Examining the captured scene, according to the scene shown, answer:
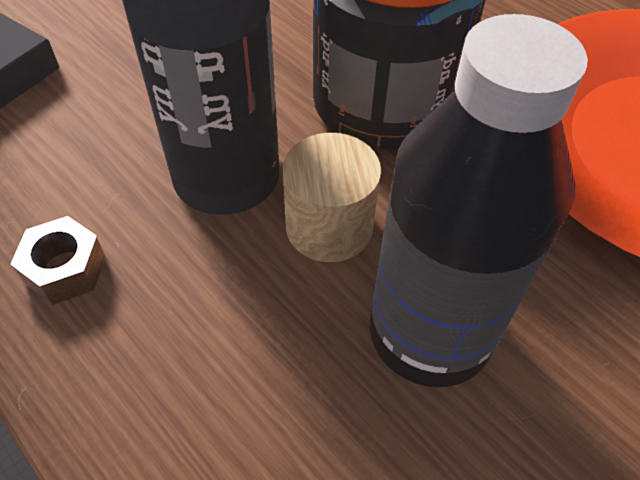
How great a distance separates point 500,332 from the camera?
0.775ft

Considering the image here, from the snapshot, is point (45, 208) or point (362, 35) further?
point (45, 208)

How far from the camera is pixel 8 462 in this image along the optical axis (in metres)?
0.880

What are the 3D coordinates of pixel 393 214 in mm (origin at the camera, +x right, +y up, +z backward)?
(23, 8, -203)

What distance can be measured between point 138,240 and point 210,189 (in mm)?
43

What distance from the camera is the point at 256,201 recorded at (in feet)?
1.033

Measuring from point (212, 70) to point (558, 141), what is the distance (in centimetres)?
13.2

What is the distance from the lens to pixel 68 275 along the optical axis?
0.273 meters

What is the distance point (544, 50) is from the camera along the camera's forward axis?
0.518ft

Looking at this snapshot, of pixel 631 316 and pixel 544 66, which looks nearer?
pixel 544 66

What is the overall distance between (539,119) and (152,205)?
21.1cm

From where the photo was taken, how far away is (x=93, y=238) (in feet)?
0.931

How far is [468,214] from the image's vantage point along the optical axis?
0.176 m

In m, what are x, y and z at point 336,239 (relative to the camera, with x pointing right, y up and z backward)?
(0.007, 0.000, -0.284)

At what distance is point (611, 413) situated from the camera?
258mm

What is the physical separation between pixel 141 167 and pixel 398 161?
0.180 meters

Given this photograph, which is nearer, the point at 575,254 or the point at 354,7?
the point at 354,7
